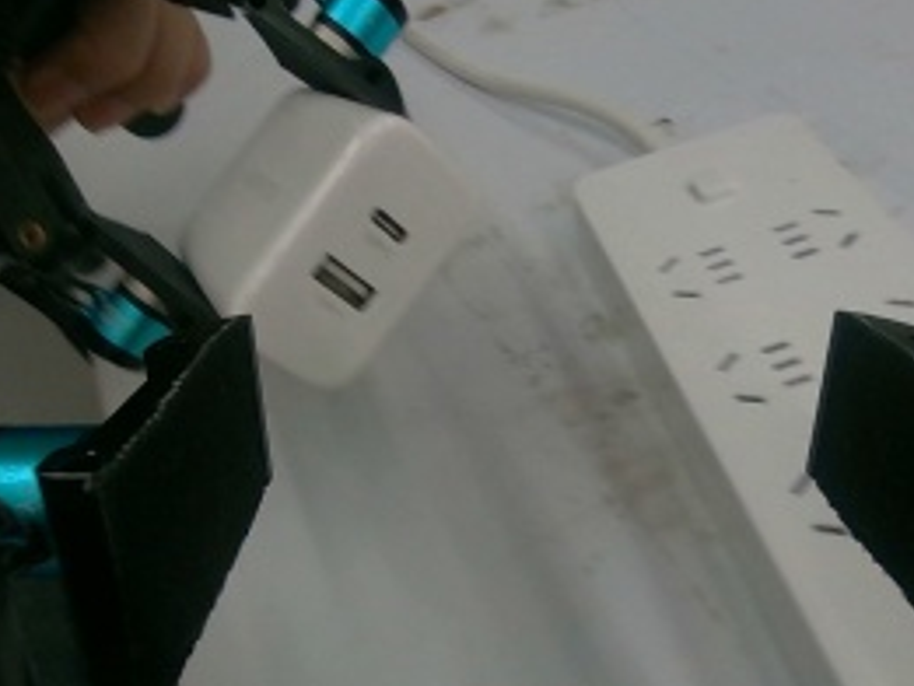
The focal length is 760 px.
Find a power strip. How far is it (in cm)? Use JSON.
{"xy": [751, 239], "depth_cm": 23.7}
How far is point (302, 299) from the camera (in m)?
0.16
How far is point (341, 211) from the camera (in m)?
0.15
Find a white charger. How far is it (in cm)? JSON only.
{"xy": [337, 215], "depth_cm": 15.2}
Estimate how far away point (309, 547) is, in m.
0.24
